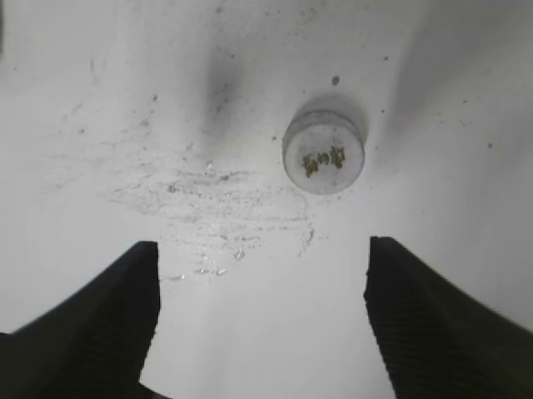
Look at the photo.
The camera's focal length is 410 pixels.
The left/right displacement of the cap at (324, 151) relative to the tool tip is 2.2 centimeters to the right.
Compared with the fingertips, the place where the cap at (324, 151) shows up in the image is higher.
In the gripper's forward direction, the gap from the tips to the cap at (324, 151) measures 3.5 centimeters.
